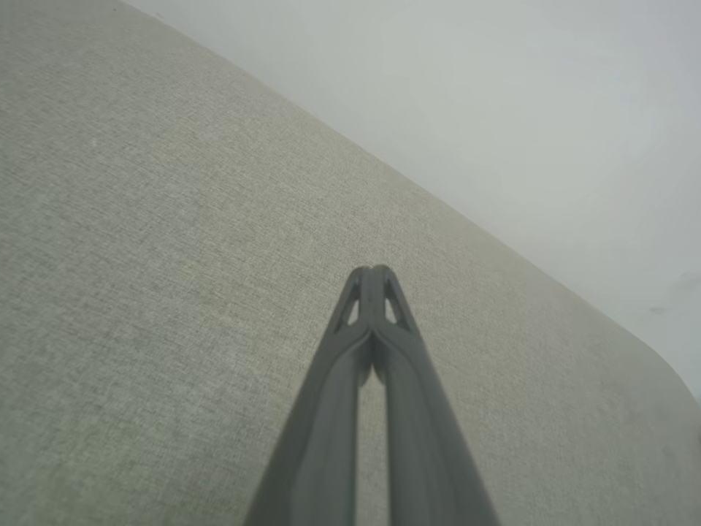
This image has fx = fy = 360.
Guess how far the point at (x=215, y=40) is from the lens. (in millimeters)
566
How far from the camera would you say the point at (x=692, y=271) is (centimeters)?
66.6
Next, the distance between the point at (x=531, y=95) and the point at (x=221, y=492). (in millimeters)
621
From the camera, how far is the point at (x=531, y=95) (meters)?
0.531
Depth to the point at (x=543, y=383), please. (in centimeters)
31.1
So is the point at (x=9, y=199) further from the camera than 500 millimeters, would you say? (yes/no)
no
